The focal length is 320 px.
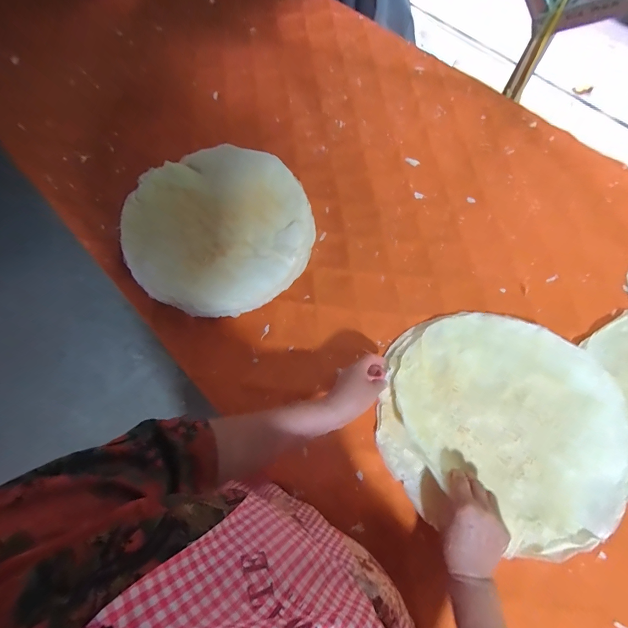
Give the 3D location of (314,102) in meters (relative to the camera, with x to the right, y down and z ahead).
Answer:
(0.002, -0.557, 0.851)

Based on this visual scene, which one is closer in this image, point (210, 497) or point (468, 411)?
point (210, 497)

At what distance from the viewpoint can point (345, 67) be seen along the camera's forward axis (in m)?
0.91

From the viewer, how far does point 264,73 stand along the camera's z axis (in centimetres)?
89.1

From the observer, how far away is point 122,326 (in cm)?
143.3

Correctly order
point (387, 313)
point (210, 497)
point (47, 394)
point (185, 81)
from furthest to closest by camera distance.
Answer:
1. point (47, 394)
2. point (185, 81)
3. point (387, 313)
4. point (210, 497)

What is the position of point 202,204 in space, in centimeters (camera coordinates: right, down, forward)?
(-23.1, -22.5, 66.6)

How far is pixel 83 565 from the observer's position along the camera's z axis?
0.609 ft

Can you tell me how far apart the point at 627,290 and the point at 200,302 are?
0.82m

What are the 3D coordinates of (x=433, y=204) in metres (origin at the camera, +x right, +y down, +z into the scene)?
(0.264, -0.244, 0.717)

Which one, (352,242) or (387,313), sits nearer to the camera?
(387,313)

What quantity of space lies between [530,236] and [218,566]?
0.77m

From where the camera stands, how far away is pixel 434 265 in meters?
0.66

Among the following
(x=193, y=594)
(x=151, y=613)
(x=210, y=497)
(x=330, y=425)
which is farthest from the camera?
(x=330, y=425)

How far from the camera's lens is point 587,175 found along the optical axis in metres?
0.72

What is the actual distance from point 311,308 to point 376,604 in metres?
0.44

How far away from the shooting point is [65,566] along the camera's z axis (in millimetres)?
182

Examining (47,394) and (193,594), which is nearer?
(193,594)

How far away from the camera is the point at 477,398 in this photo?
1.821ft

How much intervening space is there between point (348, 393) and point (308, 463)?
0.533 feet

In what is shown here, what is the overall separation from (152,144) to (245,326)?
2.189 ft

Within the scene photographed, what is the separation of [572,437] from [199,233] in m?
0.75

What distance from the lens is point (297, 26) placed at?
1.00 m
